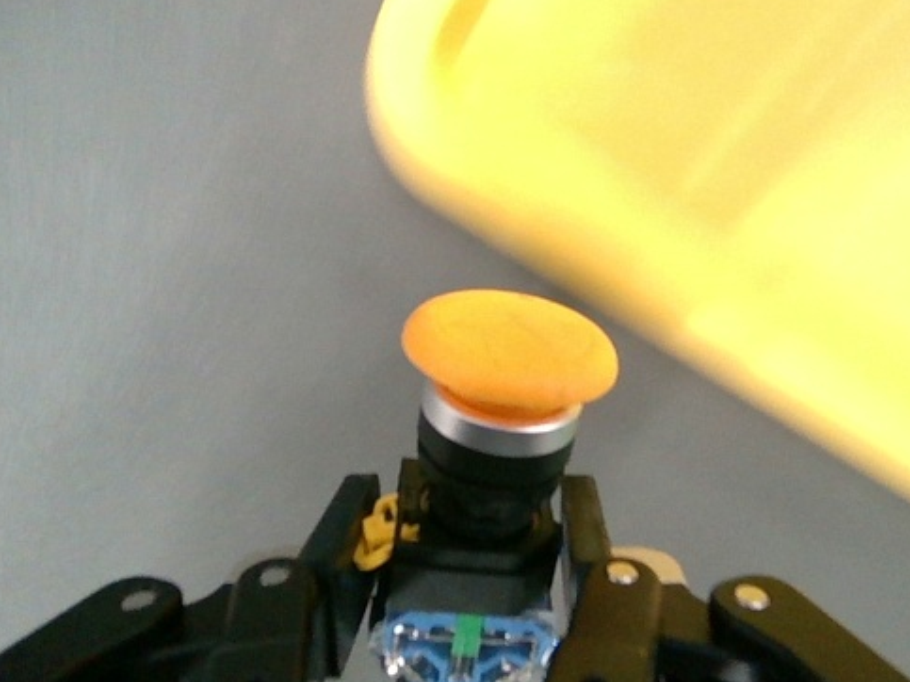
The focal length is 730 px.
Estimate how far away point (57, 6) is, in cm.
19.2
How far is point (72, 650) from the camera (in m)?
0.098
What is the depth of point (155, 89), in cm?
20.3
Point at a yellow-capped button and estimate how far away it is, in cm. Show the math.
Location: (505, 355)
Endpoints: (407, 356), (615, 356)
Apparent size = 615 - 407 = 208 px
Real size ≈ 4.1 cm
Depth = focal length × real size / apparent size = 730 × 4.1 / 208 = 14.4 cm
